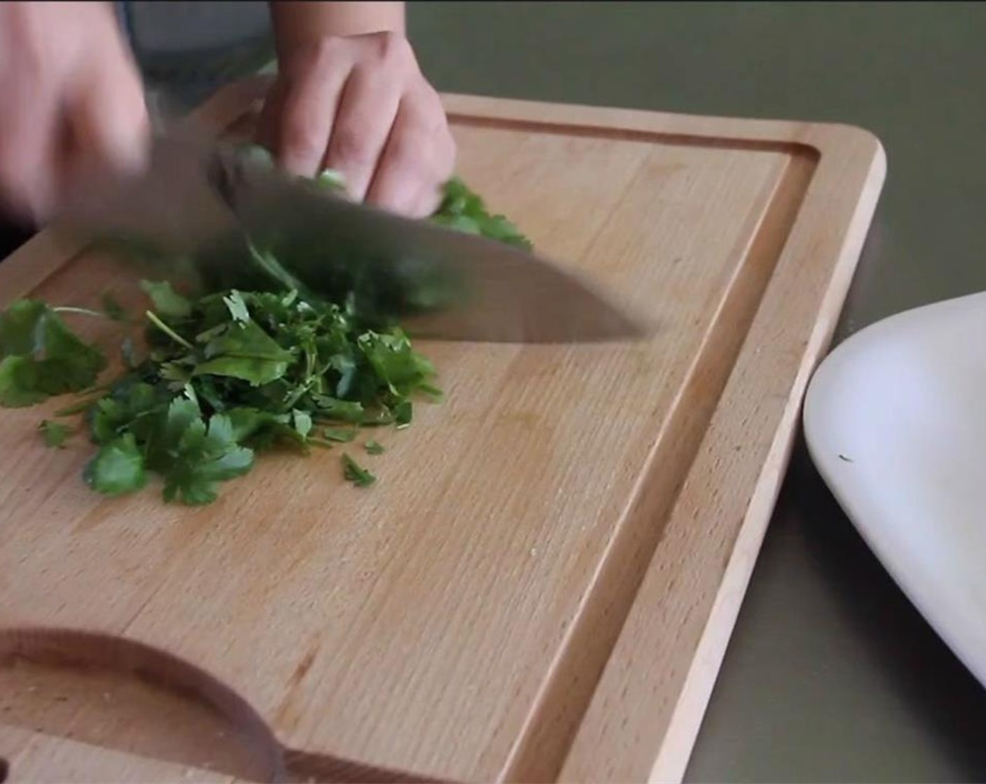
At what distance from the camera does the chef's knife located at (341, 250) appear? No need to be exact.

0.81 metres

